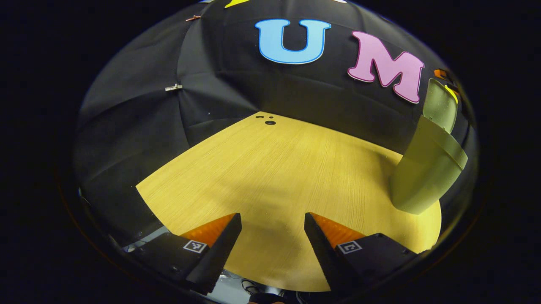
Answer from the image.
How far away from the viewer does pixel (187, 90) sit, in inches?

22.1 inches

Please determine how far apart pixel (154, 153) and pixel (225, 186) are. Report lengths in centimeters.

60.0 centimeters

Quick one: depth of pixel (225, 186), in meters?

0.304 meters

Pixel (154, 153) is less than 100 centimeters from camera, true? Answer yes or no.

yes

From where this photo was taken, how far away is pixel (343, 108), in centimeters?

51.1 centimeters

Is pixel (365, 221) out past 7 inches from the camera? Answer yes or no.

yes

